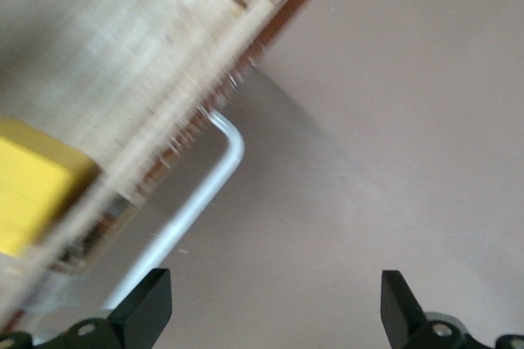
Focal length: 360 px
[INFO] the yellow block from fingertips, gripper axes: 109 mm to the left, 52 mm up, 9 mm forward
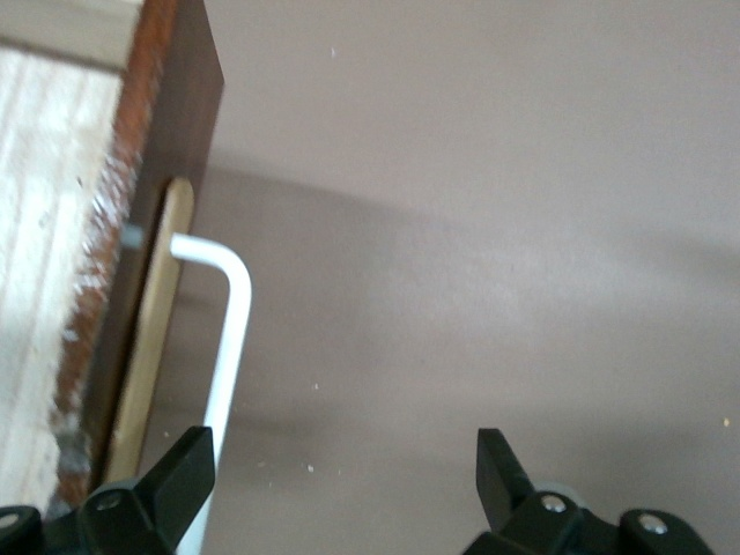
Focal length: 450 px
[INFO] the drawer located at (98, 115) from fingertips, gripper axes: 104 mm to the left, 129 mm up, 31 mm forward
